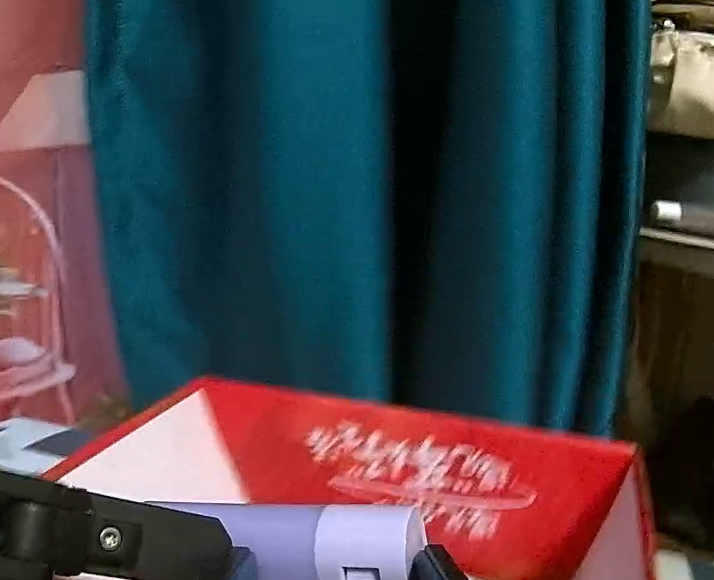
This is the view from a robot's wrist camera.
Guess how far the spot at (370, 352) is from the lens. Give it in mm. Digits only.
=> 491
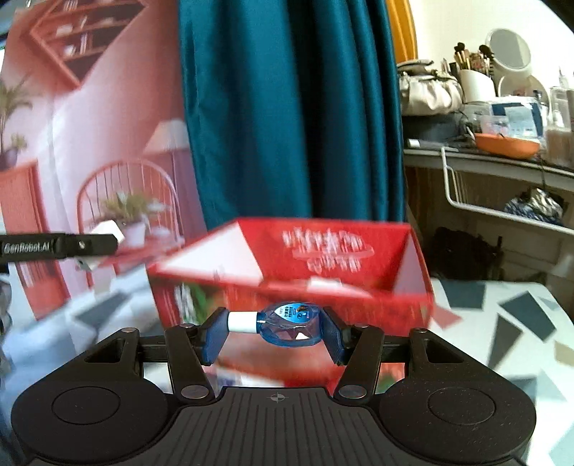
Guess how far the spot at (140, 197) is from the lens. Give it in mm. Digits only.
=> 912
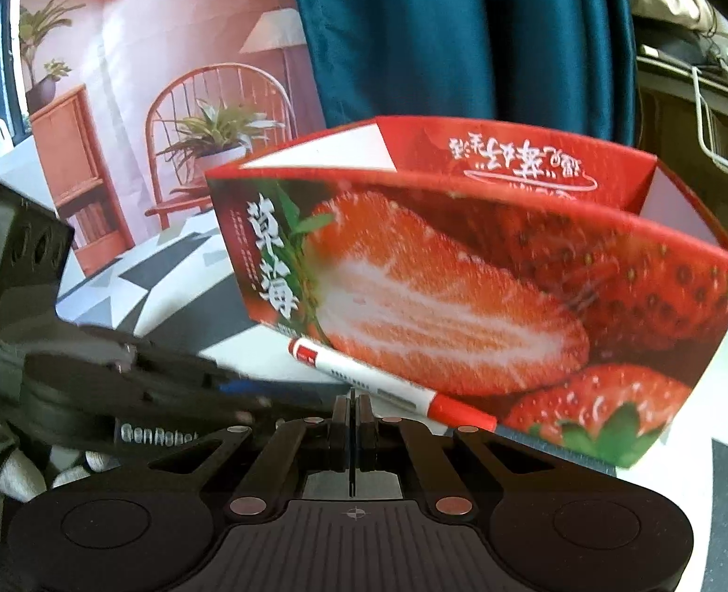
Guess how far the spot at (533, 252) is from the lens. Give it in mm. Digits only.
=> 118
